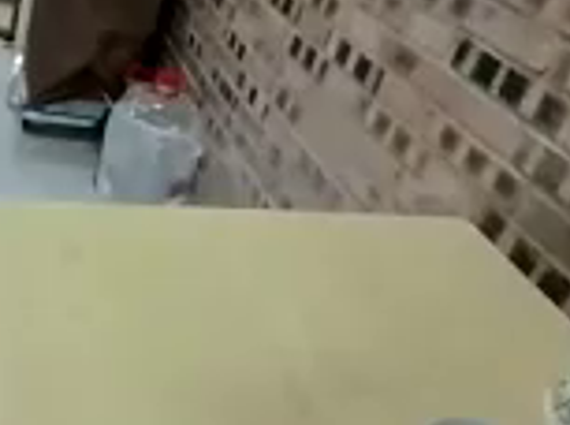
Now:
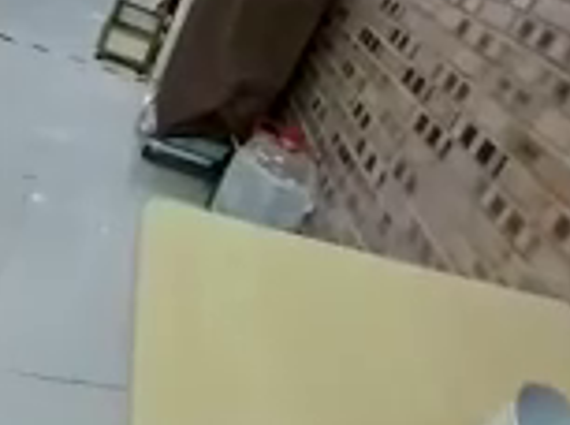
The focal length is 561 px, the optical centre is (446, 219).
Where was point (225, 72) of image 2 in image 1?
[87, 27]
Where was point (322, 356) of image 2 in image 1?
[173, 342]
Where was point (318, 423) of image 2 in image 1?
[170, 423]
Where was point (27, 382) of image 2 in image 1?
out of view
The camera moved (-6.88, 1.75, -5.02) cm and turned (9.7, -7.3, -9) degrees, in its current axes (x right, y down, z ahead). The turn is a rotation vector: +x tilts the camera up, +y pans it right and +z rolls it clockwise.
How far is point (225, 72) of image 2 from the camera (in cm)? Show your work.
Same point in image 1: (87, 27)
Lens distortion: too large to triangulate
Depth ≈ 176.6 cm
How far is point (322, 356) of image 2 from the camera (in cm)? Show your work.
Same point in image 1: (173, 342)
Lens distortion: too large to triangulate
Depth ≈ 44.4 cm
